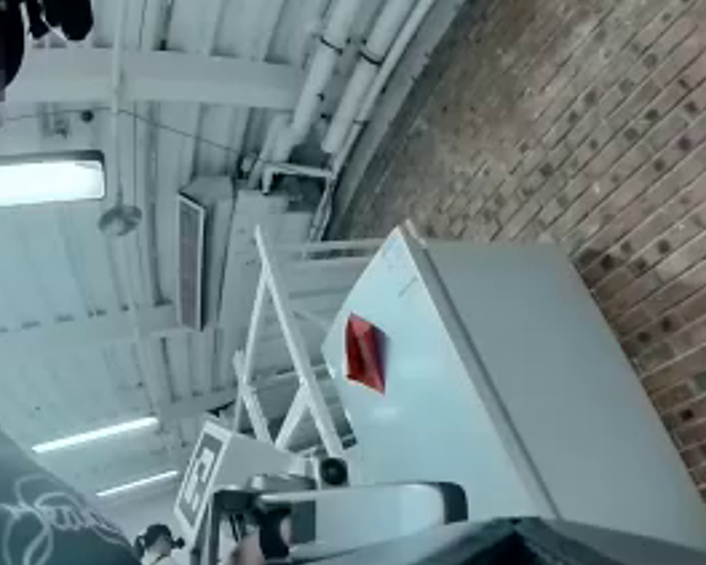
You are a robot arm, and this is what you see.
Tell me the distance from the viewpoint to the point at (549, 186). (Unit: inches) The camera is 41.7 inches from the point at (549, 186).
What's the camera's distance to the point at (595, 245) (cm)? Looks like 93.2 centimeters.
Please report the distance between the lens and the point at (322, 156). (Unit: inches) It's 77.9 inches away.
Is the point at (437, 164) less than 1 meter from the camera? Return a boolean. False
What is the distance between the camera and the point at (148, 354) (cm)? Its depth is about 341.6 centimeters.
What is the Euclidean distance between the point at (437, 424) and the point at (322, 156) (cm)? My estimate is 157.7 centimeters.
